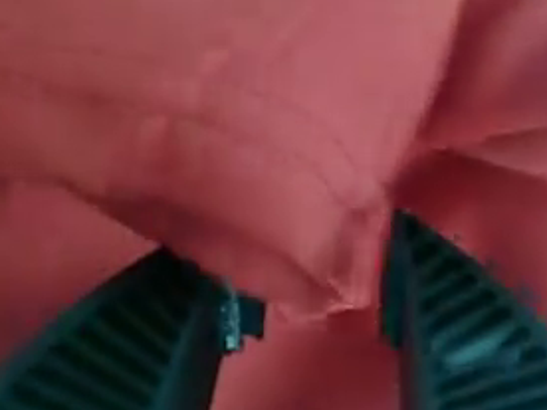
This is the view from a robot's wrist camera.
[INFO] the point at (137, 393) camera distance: 3.9 inches
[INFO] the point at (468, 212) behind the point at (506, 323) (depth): 1.3 inches
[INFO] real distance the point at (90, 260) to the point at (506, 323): 2.6 inches
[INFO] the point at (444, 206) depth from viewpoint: 5.5 inches
